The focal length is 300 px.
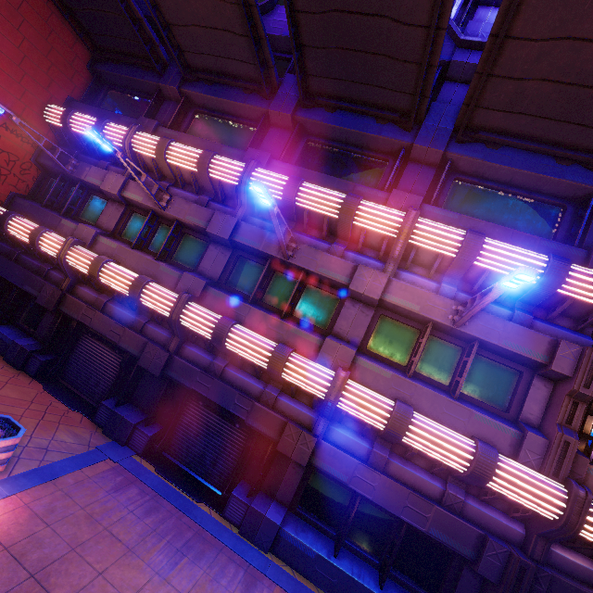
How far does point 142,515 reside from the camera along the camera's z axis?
676cm

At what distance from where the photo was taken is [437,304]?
777cm

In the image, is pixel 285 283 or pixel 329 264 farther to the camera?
pixel 285 283

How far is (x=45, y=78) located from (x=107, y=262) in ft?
28.1

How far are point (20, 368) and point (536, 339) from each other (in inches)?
615

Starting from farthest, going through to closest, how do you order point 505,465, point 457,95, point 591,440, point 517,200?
point 457,95 → point 517,200 → point 591,440 → point 505,465

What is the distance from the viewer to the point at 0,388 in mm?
8805

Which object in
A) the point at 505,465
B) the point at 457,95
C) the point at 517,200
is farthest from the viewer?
the point at 457,95

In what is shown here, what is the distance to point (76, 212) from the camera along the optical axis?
12.0 m

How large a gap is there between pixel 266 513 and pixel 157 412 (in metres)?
4.43

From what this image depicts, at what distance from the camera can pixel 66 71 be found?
12227 mm

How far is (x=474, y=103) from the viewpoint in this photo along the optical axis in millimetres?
7754

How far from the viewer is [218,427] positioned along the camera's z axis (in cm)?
894

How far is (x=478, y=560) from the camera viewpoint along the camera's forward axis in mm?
6457

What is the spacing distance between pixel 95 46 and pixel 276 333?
1456 centimetres

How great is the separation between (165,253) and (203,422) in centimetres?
585

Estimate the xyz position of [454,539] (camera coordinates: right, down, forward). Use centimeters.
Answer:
(355, 546, 666)

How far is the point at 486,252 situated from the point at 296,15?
25.6ft

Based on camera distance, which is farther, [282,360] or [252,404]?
[252,404]

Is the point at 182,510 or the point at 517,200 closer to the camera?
the point at 182,510

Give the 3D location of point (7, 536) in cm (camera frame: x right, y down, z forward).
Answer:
(-497, 412, 511)

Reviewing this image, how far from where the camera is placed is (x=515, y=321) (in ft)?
24.5

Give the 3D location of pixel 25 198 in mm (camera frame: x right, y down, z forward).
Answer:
(-11340, -4090, 12406)
